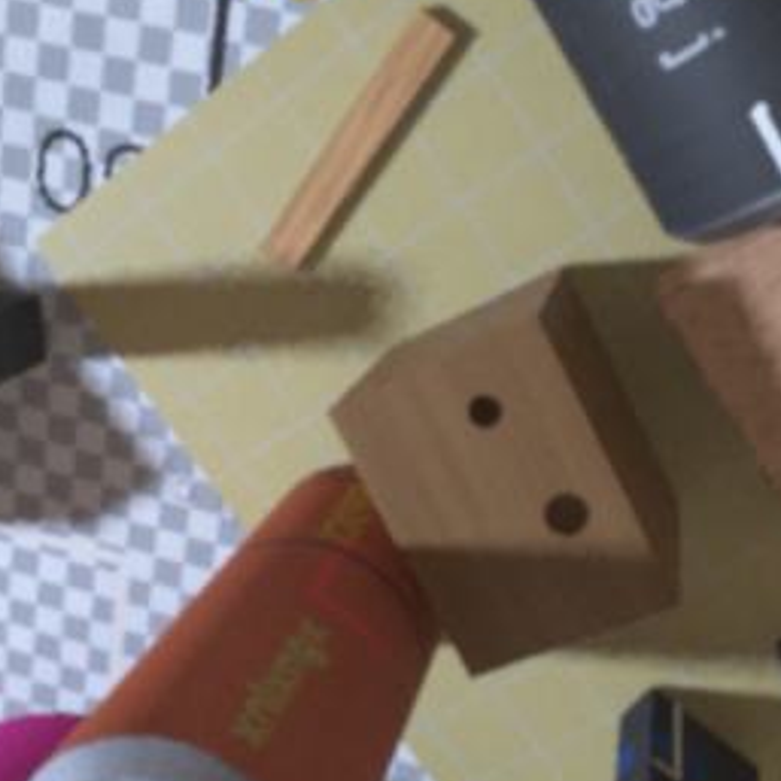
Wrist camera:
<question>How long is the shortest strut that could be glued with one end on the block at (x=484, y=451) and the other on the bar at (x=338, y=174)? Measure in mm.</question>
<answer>30</answer>
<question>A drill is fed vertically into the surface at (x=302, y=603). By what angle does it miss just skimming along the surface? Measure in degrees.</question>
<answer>0</answer>
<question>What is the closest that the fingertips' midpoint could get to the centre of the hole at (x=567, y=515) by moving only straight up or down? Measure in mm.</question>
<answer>21</answer>
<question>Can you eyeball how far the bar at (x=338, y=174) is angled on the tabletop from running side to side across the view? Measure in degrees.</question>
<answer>54</answer>
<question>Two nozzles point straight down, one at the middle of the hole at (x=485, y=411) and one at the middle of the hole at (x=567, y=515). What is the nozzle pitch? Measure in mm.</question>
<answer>27</answer>
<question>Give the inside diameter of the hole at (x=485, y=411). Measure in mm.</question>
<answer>7</answer>
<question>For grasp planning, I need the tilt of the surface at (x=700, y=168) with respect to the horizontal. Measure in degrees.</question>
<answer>43</answer>
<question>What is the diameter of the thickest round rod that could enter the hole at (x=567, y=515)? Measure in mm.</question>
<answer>10</answer>
